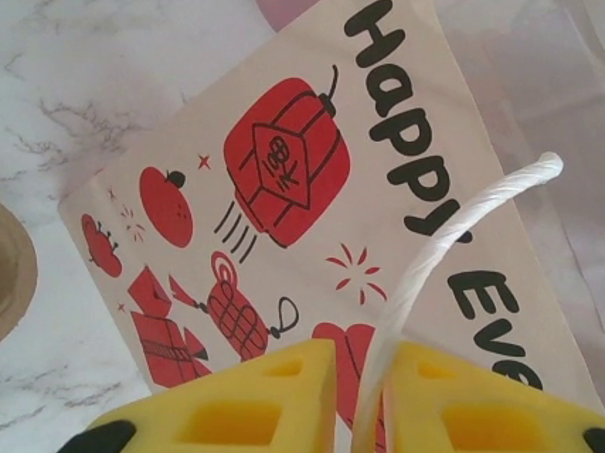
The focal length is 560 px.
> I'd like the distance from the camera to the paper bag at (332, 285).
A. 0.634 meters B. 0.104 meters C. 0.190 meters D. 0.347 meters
C
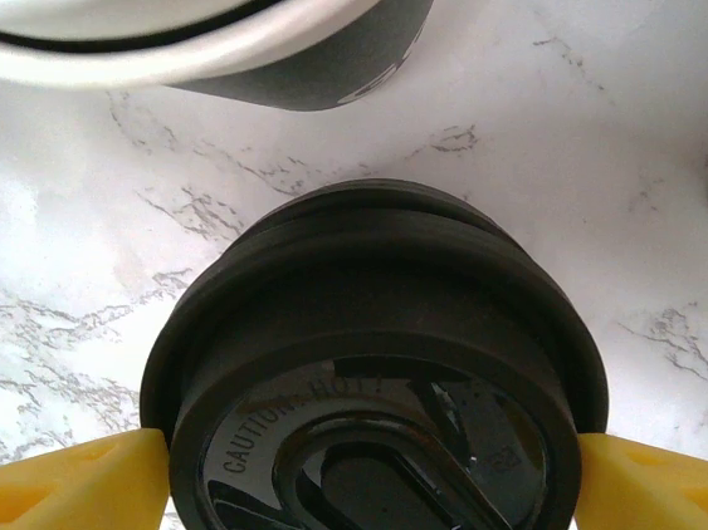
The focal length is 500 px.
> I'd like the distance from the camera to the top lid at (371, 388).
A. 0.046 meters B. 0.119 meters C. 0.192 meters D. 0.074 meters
D
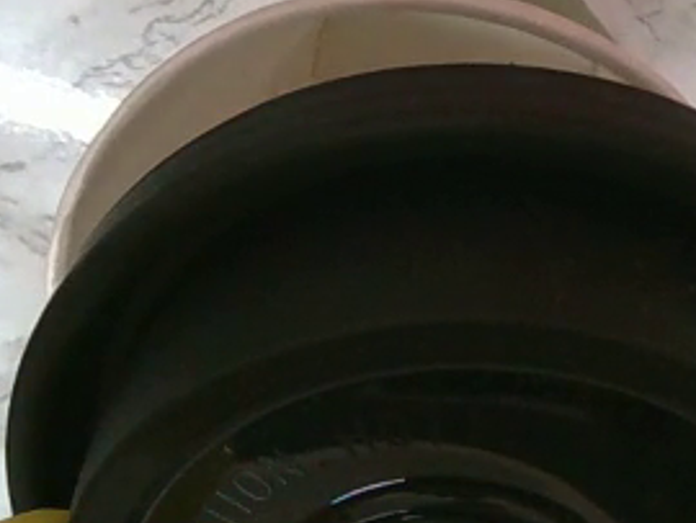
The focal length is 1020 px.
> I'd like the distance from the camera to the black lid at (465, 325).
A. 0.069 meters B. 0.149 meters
A
